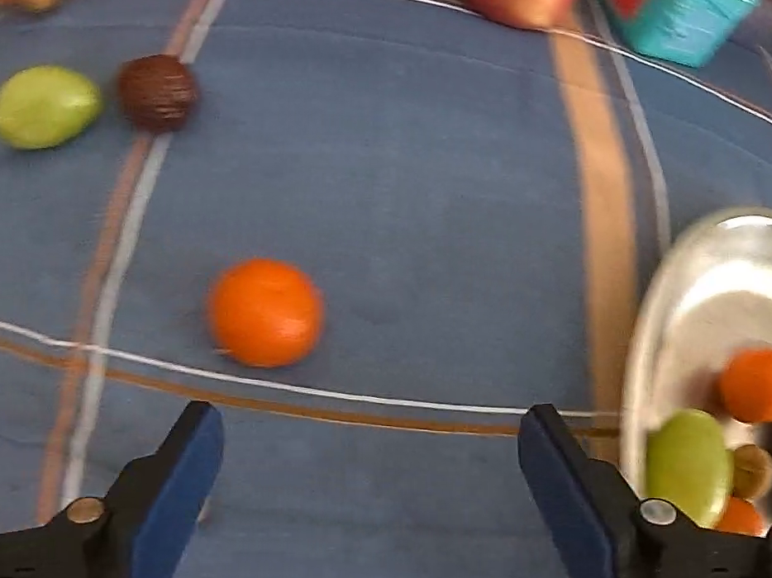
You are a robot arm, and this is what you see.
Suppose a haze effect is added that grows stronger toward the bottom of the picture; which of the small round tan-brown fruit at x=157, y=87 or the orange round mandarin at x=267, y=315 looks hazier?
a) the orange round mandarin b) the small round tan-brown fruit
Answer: a
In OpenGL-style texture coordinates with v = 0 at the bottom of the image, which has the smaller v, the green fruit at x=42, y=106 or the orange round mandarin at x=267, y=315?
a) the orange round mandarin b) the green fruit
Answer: a
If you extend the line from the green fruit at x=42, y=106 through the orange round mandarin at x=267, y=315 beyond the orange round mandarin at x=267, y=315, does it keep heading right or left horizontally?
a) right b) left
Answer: a
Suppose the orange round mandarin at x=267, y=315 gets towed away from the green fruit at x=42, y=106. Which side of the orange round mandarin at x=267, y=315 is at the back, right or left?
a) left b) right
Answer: a
